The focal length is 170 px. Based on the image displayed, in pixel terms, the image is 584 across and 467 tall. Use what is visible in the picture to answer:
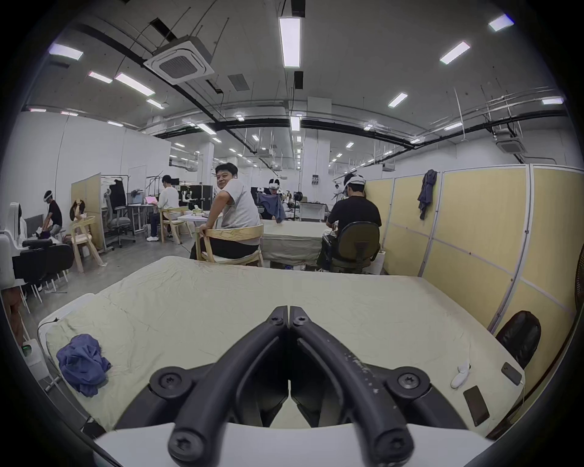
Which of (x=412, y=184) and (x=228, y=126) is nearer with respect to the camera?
(x=412, y=184)

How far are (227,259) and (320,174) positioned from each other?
5847 mm

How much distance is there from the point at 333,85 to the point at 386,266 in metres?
6.29

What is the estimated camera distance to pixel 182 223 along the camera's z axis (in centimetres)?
304.1

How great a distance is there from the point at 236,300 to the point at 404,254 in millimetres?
1914

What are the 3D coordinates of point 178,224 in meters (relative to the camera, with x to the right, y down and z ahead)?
(-2.192, -0.183, 2.845)

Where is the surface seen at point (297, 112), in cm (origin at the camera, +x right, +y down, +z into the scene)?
(18.2, -475.0, 567.6)

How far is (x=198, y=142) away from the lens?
693.3cm

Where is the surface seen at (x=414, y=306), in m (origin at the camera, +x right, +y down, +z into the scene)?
(0.630, 0.376, 0.694)

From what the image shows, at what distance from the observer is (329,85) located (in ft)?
15.18

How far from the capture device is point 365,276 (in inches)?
42.08

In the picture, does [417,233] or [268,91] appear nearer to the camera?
[417,233]

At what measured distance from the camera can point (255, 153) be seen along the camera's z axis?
24.194 ft

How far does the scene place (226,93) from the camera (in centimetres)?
515.2

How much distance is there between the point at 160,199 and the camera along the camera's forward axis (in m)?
2.58

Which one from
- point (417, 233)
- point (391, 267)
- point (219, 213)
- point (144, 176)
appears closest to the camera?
point (219, 213)

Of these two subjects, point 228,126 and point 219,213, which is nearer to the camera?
point 219,213

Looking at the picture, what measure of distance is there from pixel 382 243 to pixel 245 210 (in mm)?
2077

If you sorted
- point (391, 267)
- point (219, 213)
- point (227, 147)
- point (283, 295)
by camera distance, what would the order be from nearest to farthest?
point (283, 295), point (219, 213), point (391, 267), point (227, 147)

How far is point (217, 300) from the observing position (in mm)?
708

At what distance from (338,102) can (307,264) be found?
279.57 inches

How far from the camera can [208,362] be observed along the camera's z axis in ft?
1.26

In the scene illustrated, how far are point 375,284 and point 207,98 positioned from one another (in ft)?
28.08
